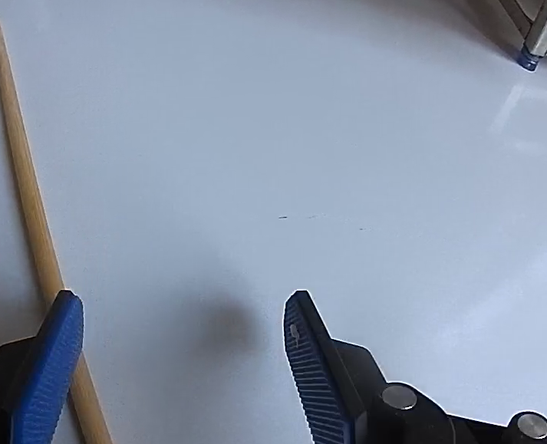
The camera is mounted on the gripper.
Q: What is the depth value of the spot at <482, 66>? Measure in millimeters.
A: 212 mm.
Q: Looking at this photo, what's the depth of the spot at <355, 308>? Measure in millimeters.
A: 143 mm.
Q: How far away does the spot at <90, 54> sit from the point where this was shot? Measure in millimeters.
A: 186 mm.
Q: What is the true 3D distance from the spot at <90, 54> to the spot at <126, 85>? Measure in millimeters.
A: 29 mm.
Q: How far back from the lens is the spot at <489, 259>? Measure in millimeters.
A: 158 mm.
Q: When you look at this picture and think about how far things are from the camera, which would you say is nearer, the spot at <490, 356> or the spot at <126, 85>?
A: The spot at <490, 356>.
